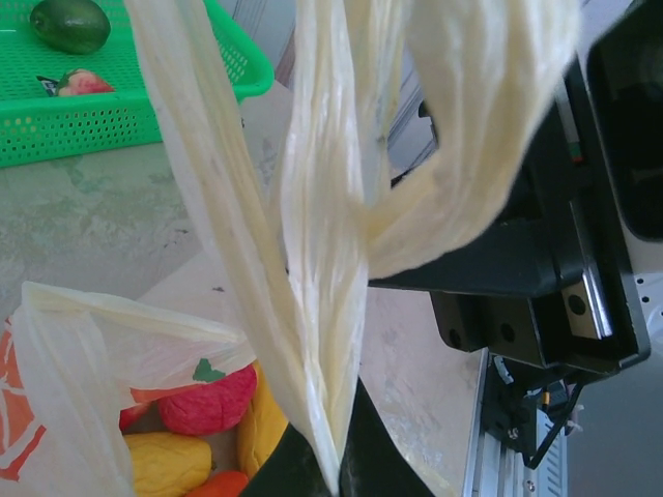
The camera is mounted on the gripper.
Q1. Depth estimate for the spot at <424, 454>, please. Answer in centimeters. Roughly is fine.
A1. 39 cm

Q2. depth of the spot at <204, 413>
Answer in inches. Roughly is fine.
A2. 12 in

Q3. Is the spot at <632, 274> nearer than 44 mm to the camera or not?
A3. no

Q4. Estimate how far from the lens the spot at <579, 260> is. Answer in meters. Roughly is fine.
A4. 0.10 m

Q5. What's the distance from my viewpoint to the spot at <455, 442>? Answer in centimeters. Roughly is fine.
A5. 42 cm

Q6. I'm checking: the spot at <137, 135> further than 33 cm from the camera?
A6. yes

